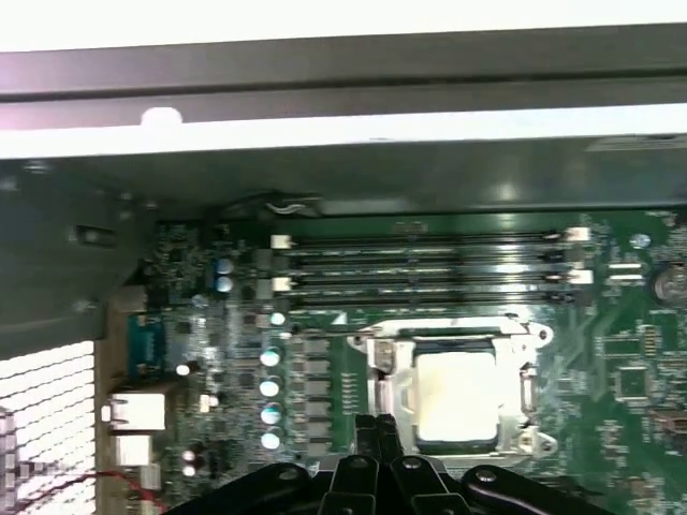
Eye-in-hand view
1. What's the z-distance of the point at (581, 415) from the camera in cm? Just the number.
21.4
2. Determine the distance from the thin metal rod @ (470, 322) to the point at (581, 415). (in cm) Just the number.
7.4
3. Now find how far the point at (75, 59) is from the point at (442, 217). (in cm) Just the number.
17.7
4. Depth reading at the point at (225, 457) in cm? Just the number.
21.8
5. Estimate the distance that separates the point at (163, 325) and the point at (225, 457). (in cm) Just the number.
7.6
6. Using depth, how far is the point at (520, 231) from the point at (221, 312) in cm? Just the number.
15.9
